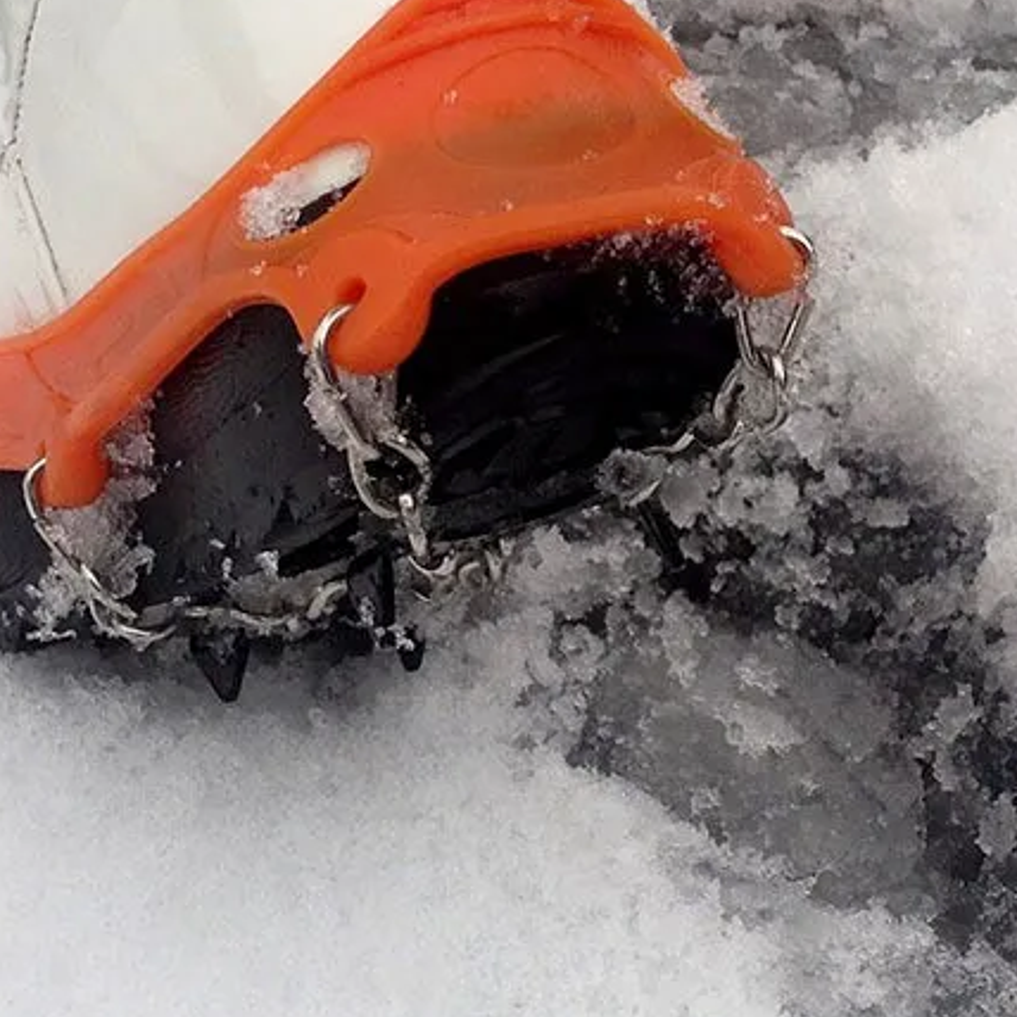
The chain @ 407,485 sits 18.9 in from the camera.
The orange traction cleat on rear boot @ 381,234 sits 18.0 in from the camera.
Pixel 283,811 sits 22.9 in from the camera.
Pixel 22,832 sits 22.5 in from the camera.
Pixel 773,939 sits 22.8 in from the camera.
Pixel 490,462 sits 19.1 in from the camera.
